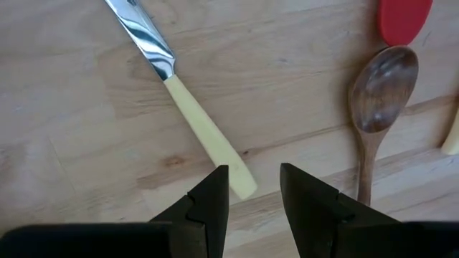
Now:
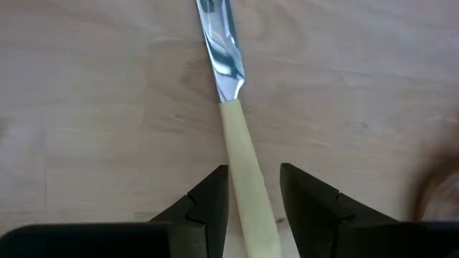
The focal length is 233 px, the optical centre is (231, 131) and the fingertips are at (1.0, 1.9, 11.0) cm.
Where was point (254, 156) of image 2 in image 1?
[204, 114]
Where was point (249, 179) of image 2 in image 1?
[204, 130]
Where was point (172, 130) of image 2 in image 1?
[139, 113]
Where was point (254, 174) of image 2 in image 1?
[209, 126]
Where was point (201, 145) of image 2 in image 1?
[164, 117]
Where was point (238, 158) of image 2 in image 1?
[193, 119]
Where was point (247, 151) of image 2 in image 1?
[198, 111]
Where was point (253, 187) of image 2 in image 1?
[210, 134]
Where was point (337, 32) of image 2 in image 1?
out of view
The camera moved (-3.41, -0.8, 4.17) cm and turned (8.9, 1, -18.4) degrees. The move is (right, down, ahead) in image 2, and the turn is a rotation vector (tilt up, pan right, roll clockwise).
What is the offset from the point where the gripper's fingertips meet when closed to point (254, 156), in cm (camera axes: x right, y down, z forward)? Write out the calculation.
Match in image 1: (204, 114)
Lens distortion: small
Corrected for the turn = (204, 114) rotated by (-8.9, -1, 18.4) degrees = (201, 141)
Disparity in x = 201 - 254 = -53 px
Pixels from centre = 201 - 231 = -30 px
Depth = (focal length × move right - pixels from centre × move ahead) / disparity = (233 × (-3.41) - (-30) × 4.17) / (-53) = (-794.53 - (-125.1)) / (-53) = -669.43 / (-53) = 12.6 cm
Right of the camera = (x - centre x) × depth / focal length = (254 - 231) × 12.6 / 233 = 1.2 cm
Down from the camera = (y - centre y) × depth / focal length = (156 - 131) × 12.6 / 233 = 1.4 cm
From the fingertips = (right, down, depth) - fingertips = (1.2, 1.4, 12.6) - (1.0, 1.9, 11.0) = (0.2, -0.5, 1.6) cm
If I closed now, would that point be between the fingertips? no
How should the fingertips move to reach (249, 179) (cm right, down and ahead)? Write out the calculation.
Match in image 1: (204, 130)
Lens distortion: small
Corrected for the turn = (204, 130) rotated by (-8.9, -1, 18.4) degrees = (196, 157)
Disparity in x = 196 - 249 = -53 px
Pixels from centre = 196 - 231 = -35 px
Depth = (focal length × move right - pixels from centre × move ahead) / disparity = (233 × (-3.41) - (-35) × 4.17) / (-53) = (-794.53 - (-145.95)) / (-53) = -648.58 / (-53) = 12.2 cm
Right of the camera = (x - centre x) × depth / focal length = (249 - 231) × 12.2 / 233 = 0.9 cm
Down from the camera = (y - centre y) × depth / focal length = (179 - 131) × 12.2 / 233 = 2.5 cm
From the fingertips = (right, down, depth) - fingertips = (0.9, 2.5, 12.2) - (1.0, 1.9, 11.0) = (-0.1, 0.6, 1.2) cm
If I closed now, would that point be between the fingertips? maybe
